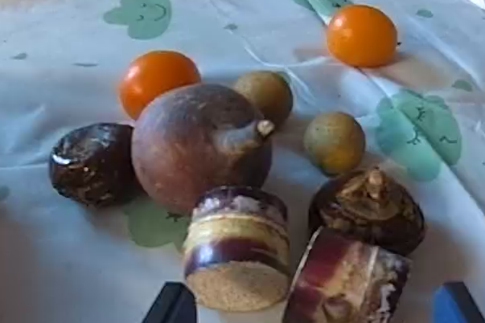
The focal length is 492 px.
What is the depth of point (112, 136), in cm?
16.8
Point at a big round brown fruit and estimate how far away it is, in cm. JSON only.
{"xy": [200, 149], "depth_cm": 15.0}
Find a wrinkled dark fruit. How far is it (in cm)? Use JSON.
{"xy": [92, 165], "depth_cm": 15.9}
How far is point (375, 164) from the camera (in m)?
0.212
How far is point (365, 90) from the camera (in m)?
0.253
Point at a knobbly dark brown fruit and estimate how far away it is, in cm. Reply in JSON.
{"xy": [368, 210], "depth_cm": 16.5}
